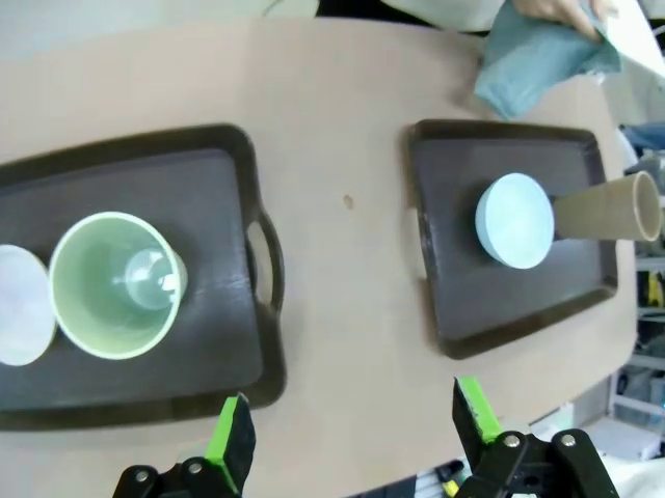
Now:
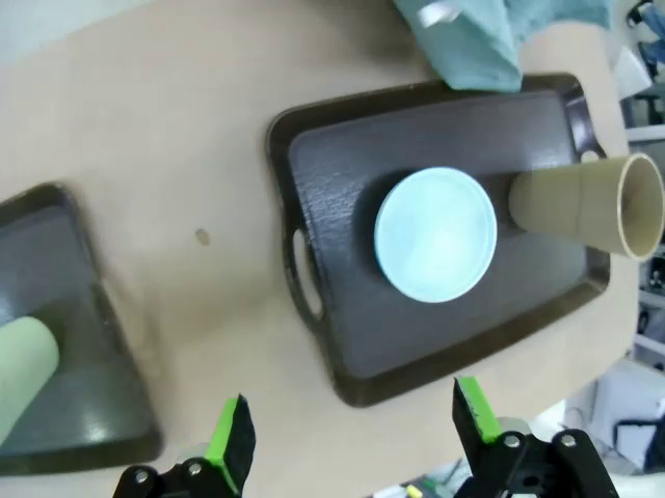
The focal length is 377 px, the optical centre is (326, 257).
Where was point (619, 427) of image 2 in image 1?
hidden
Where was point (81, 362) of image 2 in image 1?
[213, 303]
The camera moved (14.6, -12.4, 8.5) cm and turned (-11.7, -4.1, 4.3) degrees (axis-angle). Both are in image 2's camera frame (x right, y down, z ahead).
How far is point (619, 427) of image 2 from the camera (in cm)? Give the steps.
In image 1: hidden, so can't triangulate
Depth ≈ 138.6 cm
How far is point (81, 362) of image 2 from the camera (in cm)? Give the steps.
In image 1: (213, 303)
Lens distortion: too large to triangulate
Depth ≈ 29.9 cm
